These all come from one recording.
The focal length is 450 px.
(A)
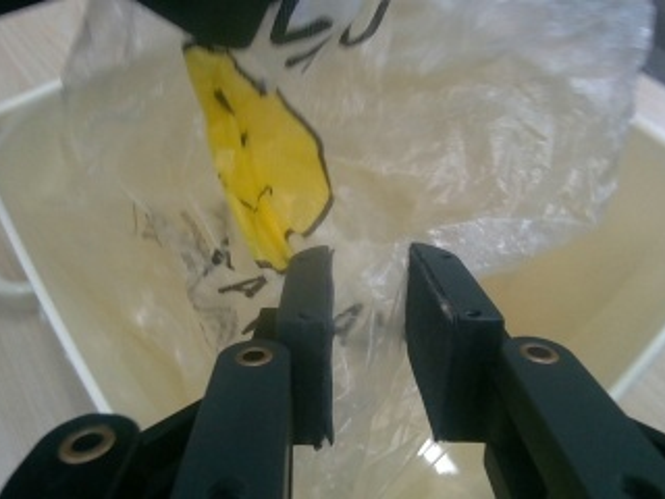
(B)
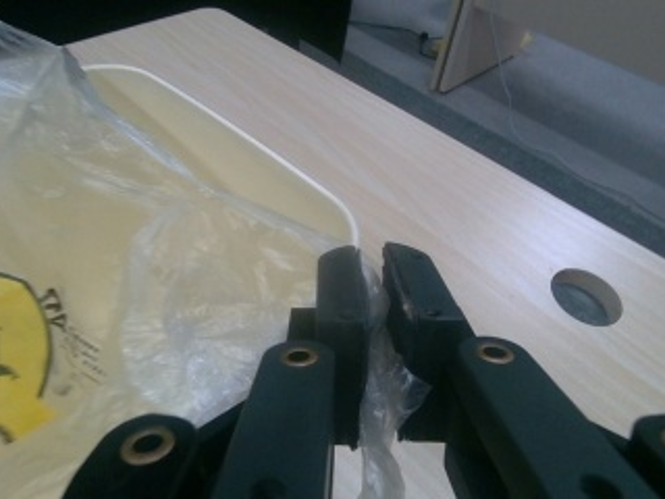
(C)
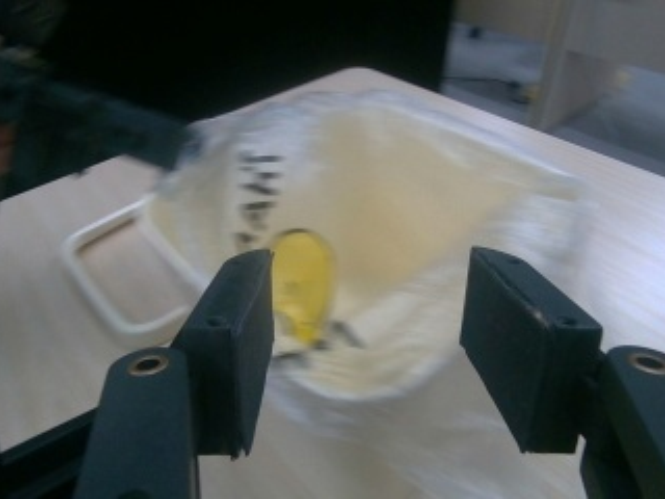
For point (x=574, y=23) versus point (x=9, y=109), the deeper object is point (x=574, y=23).
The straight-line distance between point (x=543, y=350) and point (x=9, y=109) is 233 millimeters.
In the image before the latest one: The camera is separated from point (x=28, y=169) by 183 millimeters.
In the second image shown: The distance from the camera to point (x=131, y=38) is 503 millimeters.
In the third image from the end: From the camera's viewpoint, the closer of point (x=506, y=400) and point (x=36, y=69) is point (x=506, y=400).
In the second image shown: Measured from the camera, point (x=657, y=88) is 1930 millimeters away.
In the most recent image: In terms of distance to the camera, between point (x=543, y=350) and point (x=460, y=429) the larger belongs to point (x=460, y=429).
